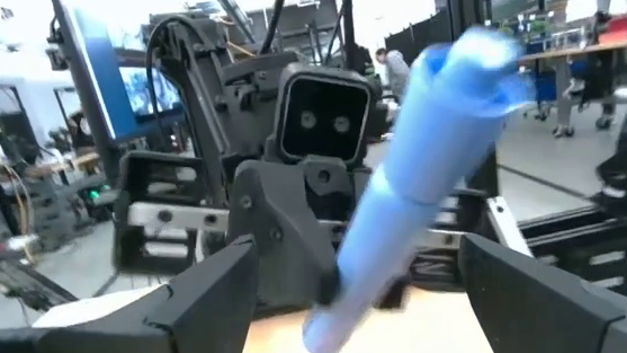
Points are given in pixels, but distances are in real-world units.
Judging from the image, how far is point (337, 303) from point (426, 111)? 68 millimetres.
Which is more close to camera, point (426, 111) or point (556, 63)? Point (426, 111).
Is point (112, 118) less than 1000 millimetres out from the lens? Yep.
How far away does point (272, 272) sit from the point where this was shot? 136 millimetres.
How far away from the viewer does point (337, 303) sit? 106 millimetres.
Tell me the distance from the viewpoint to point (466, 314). 436 millimetres.
